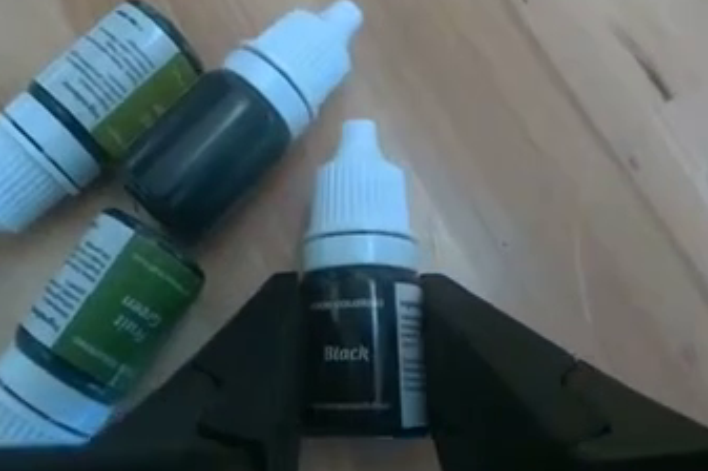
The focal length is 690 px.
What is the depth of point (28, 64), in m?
0.12
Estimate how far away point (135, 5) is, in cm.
10.9
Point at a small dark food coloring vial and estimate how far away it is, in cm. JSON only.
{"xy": [360, 251], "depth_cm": 9.8}
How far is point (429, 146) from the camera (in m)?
0.12
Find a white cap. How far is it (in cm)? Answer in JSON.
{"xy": [295, 64], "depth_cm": 10.9}
